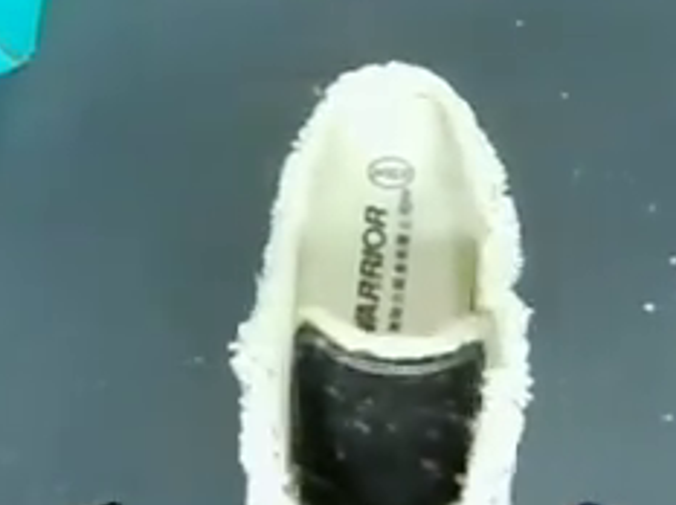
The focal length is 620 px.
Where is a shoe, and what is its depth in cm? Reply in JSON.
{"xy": [378, 346], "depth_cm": 17.0}
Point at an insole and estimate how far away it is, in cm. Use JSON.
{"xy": [393, 227], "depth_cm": 22.2}
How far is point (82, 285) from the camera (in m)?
0.260
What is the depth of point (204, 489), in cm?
25.0
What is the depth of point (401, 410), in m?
0.170
